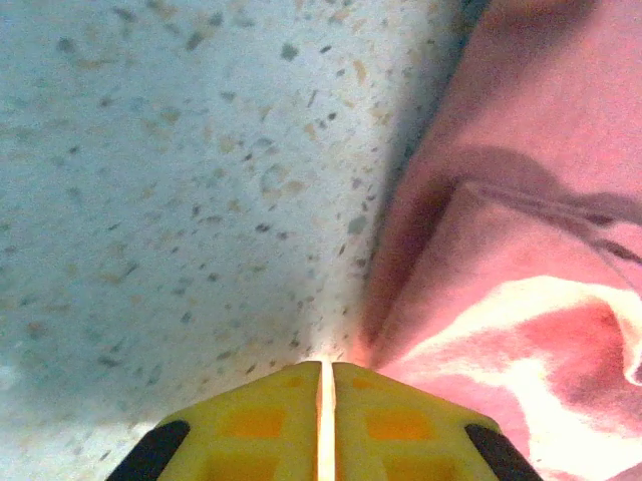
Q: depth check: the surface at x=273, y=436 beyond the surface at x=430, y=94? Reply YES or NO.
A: NO.
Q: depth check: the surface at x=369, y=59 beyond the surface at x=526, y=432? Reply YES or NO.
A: NO.
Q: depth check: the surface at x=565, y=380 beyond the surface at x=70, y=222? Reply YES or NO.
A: YES.
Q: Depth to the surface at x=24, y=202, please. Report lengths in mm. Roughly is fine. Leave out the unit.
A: 60
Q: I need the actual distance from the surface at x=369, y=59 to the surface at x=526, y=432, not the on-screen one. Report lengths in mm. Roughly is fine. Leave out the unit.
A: 145
